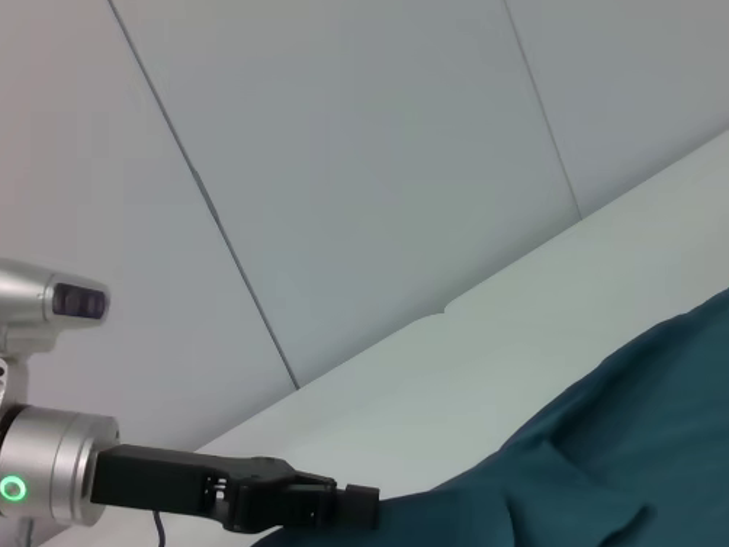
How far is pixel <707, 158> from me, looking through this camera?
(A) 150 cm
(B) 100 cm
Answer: B
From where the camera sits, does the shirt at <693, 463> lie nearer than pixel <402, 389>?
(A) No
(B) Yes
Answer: B
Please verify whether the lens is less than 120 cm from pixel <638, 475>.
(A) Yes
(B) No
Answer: A
